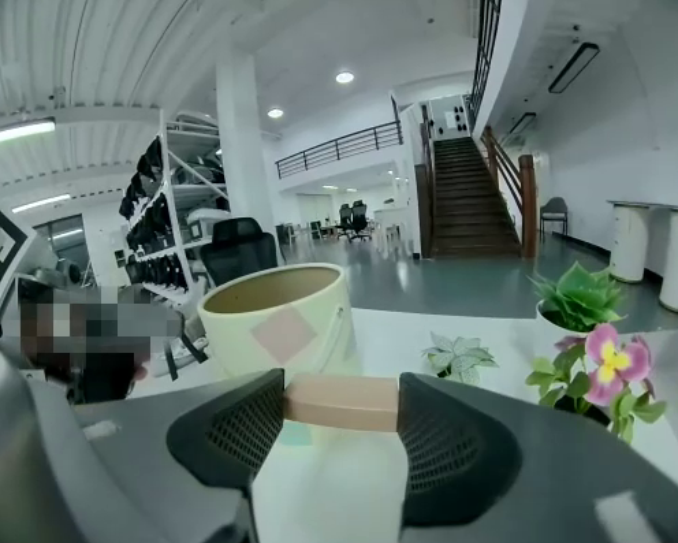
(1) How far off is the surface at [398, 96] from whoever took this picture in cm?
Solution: 464 cm
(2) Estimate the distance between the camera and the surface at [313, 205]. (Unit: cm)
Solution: 596 cm
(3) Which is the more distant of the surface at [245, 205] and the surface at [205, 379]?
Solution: the surface at [245, 205]
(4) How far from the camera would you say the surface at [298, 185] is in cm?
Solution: 597 cm
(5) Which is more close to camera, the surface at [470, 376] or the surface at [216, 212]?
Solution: the surface at [470, 376]
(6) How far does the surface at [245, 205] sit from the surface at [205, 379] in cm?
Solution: 127 cm
